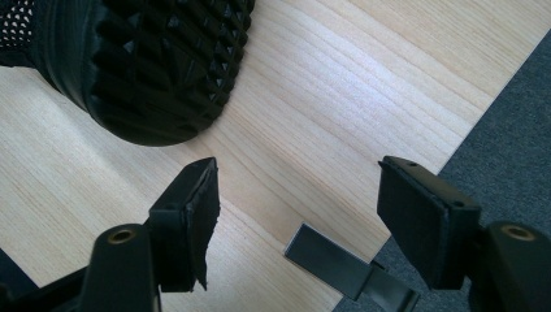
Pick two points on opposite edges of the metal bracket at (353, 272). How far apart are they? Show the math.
Actual size ≈ 2.0 cm
Endpoints: (342, 292), (361, 259)
Size in the image = √((361 - 342)² + (292 - 259)²) = 38 px
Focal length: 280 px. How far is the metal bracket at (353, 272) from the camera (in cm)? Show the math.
Depth = focal length × actual size / size in the image = 280 × 2.0 / 38 = 14.7 cm
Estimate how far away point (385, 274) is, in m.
0.15
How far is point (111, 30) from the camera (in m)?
0.09
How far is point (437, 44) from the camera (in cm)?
17.0
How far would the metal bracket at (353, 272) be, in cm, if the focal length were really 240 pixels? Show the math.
Depth = focal length × actual size / size in the image = 240 × 2.0 / 38 = 12.6 cm
